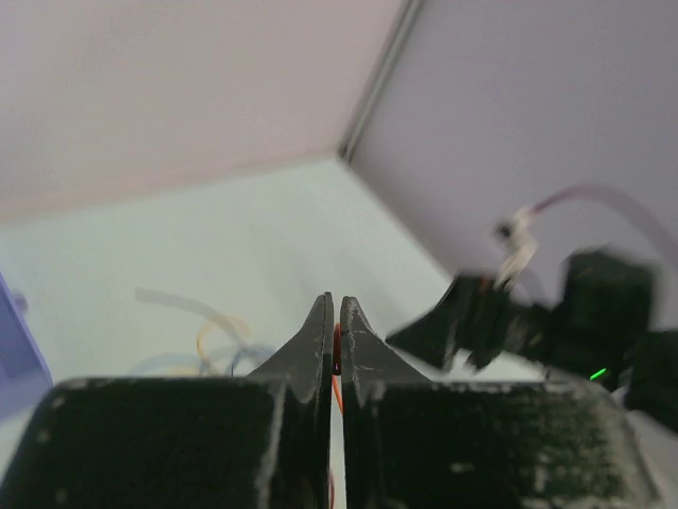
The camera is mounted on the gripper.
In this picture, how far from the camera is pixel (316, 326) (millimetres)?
113 millimetres
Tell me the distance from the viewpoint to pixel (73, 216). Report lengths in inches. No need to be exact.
23 inches
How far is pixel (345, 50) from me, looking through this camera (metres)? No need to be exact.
0.76 metres
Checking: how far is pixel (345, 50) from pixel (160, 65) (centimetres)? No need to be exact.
35 centimetres
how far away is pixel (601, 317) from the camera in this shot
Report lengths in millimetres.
314 millimetres
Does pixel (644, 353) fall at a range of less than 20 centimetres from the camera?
nope
